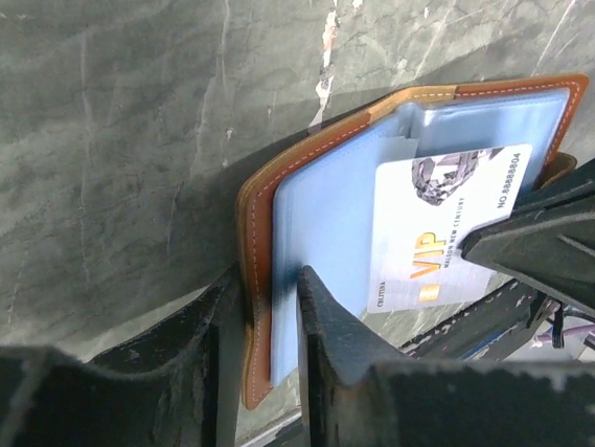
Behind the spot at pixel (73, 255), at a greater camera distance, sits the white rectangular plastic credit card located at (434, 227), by 5.6 centimeters.
